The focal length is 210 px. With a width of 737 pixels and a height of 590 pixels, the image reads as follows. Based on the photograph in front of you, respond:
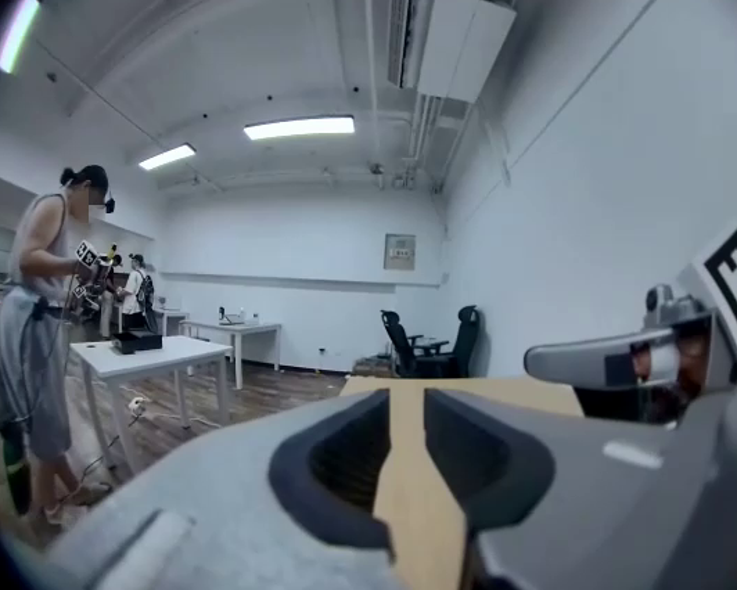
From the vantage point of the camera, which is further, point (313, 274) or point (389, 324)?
point (313, 274)

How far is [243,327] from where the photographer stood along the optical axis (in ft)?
7.733

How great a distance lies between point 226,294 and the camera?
3.186 meters

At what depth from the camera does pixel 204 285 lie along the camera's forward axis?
3230mm

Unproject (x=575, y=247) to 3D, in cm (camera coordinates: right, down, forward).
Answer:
(90.8, -21.0, 64.7)

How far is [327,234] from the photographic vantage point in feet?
9.883

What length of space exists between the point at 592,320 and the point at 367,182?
10.433ft

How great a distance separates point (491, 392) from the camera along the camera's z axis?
0.750 meters

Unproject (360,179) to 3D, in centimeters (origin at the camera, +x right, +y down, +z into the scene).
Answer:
(-15.0, -174.6, 292.6)

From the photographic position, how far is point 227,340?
3038mm

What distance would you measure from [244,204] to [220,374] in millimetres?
2963

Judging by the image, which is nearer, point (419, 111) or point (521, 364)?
point (521, 364)

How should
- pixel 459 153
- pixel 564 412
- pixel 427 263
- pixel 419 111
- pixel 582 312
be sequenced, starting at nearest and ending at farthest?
pixel 564 412 → pixel 582 312 → pixel 419 111 → pixel 459 153 → pixel 427 263

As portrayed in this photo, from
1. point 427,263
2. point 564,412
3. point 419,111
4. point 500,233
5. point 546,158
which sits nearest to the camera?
point 564,412

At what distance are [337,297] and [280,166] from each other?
6.936ft

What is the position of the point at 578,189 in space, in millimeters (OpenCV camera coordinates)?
(919, -477, 588)

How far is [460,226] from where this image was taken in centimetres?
221.7

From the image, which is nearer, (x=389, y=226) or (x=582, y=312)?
(x=582, y=312)

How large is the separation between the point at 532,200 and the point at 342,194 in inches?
104.78

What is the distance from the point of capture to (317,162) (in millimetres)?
2671

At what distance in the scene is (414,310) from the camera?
113.00 inches

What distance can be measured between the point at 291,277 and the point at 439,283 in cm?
215.6

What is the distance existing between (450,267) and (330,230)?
70.88 inches
